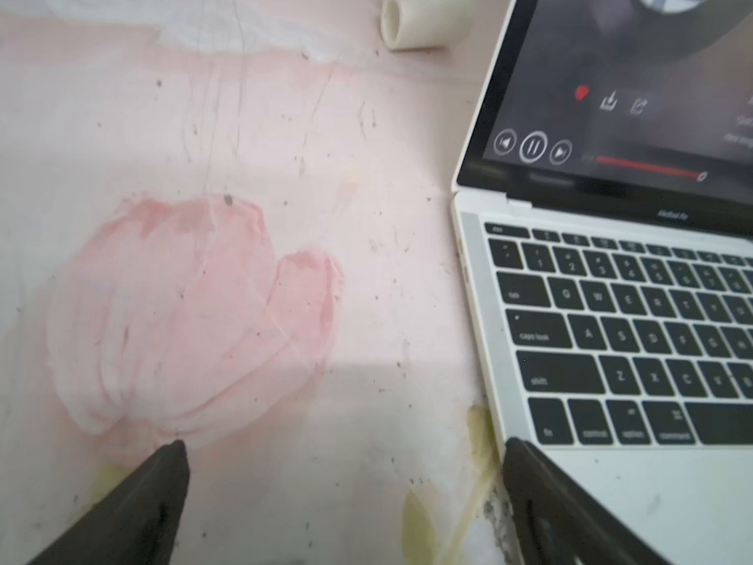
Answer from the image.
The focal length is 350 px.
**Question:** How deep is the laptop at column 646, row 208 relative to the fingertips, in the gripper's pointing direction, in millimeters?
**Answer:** around 143 millimeters

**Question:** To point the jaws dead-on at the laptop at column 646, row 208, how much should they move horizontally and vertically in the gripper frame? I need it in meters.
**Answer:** 0.187 meters to the right / 0.022 meters up

